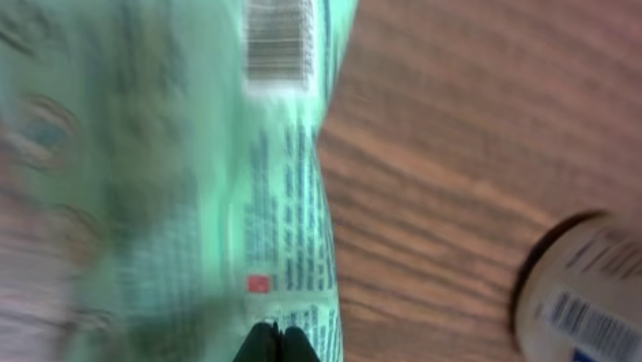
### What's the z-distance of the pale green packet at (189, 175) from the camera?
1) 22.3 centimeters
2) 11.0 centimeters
2

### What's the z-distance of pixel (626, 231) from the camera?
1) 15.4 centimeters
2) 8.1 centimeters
1

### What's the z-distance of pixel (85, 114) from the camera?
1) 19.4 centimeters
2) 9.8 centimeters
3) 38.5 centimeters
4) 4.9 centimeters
2

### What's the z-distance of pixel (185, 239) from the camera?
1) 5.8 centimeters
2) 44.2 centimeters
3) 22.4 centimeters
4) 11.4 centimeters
4

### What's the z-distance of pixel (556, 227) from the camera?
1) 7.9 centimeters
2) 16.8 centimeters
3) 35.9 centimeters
2

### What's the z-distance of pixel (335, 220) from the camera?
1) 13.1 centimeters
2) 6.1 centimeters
1

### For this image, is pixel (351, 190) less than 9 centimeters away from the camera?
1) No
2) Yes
1

